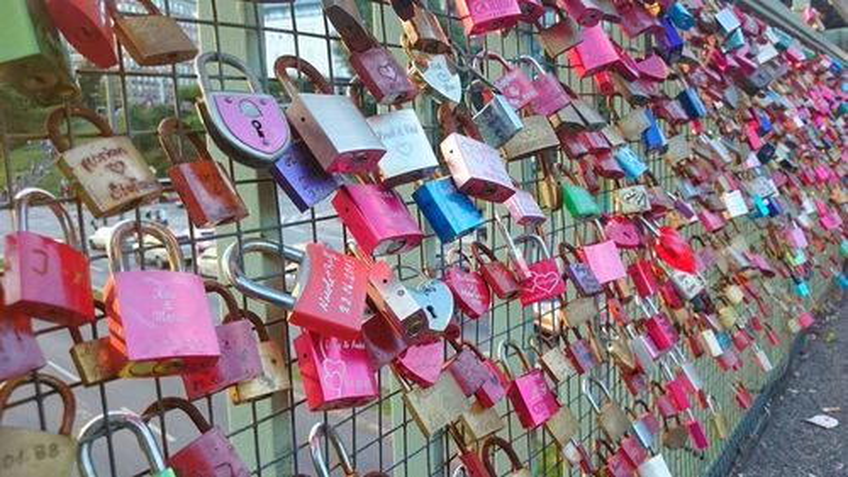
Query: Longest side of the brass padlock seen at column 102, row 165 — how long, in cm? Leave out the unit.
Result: 5.6
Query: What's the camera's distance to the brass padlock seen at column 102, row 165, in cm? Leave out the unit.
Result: 50.5
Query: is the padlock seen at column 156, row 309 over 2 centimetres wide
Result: yes
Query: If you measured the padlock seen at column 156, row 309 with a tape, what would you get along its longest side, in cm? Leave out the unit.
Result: 6.8
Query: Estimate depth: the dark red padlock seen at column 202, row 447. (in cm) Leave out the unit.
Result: 54.5
